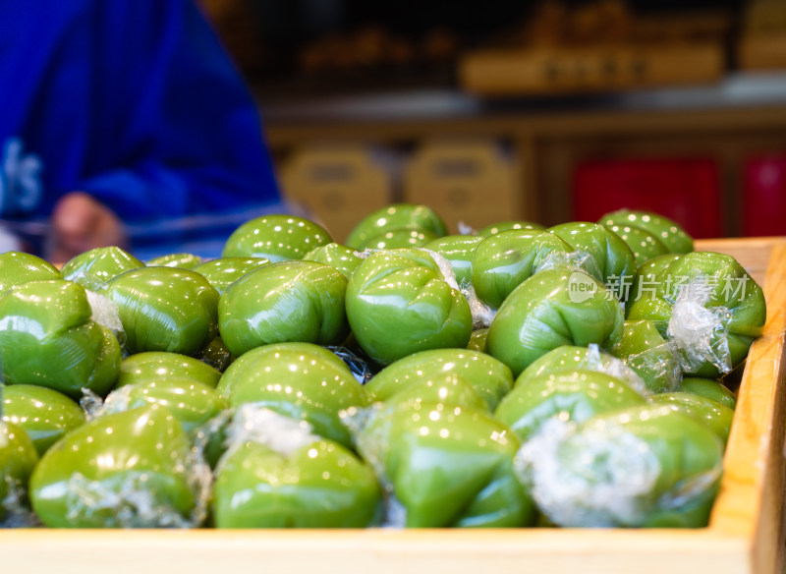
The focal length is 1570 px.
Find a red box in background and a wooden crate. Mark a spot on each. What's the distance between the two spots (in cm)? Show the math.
Red box in background: at (651, 191), depth ≈ 265.6 cm
Wooden crate: at (589, 69), depth ≈ 264.5 cm
Gap across the image ≈ 23.1 cm
Depth gap = 265.6 - 264.5 = 1.1 cm
Total distance = √(gap across the image² + depth gap²) = √(23.1² + 1.1²) = 23.1 cm
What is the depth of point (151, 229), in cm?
212.8
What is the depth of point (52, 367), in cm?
129.3
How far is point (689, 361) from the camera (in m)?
1.368
